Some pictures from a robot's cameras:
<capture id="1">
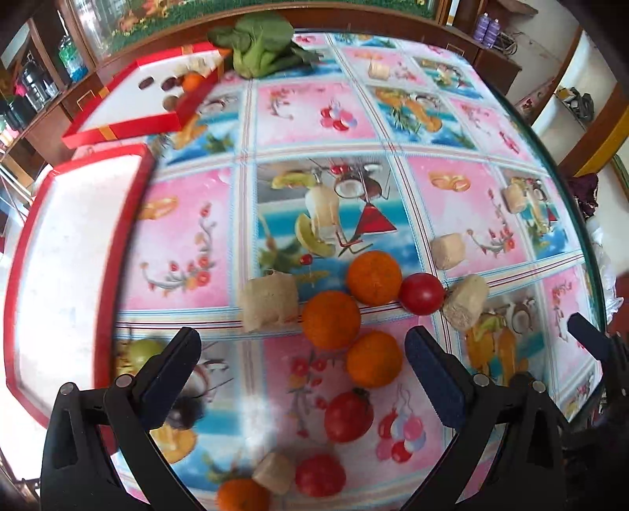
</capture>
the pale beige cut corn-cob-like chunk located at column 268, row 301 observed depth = 160 millimeters.
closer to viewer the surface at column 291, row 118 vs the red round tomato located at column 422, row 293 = The red round tomato located at column 422, row 293.
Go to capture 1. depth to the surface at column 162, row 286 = 160 millimeters.
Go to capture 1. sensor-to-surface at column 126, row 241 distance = 168 millimeters.
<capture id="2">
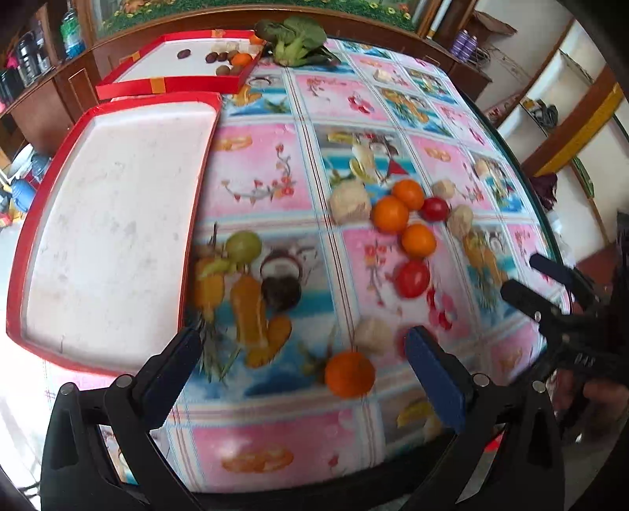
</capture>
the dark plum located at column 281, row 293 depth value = 164 millimeters.
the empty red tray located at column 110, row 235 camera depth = 163 millimeters.
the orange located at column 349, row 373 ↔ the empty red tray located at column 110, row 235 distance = 222 millimeters.
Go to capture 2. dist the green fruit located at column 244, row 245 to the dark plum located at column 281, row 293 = 44 millimeters.
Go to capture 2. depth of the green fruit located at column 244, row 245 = 172 millimeters.
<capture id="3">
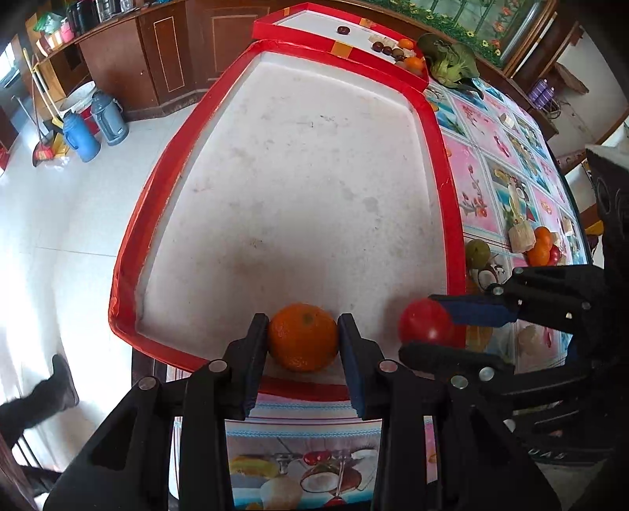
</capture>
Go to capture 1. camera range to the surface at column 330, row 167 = 195 millimeters.
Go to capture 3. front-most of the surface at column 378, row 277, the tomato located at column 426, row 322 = The tomato located at column 426, row 322.
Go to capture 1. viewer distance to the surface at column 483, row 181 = 200 millimeters.
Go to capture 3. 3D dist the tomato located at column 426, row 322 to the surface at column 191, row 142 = 185 millimeters.
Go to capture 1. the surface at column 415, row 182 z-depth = 193 millimeters.
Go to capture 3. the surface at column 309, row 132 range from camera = 181 millimeters.
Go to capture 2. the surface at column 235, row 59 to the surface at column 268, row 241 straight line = 314 millimeters.
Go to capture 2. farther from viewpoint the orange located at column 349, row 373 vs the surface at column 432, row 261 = The surface at column 432, row 261.
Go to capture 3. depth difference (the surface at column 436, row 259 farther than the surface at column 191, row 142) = 25 millimeters.
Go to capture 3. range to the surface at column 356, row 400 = 73 millimeters.
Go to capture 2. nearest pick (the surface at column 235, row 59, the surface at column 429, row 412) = The surface at column 429, row 412.
